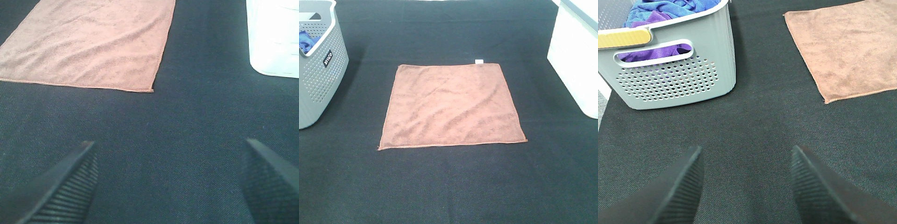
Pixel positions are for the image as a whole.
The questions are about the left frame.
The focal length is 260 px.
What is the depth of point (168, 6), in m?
0.614
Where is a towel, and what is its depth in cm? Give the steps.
Pixel: (89, 35)
Endpoints: (14, 30), (165, 42)
Apparent span = sqrt((165 - 14)**2 + (42 - 30)**2) = 151 px
Actual span ~ 32.8 cm
Distance = focal length * actual span / apparent span = 260 * 32.8 / 151 = 56.5 cm
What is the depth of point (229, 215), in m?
0.328
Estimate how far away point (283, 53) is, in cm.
42.2
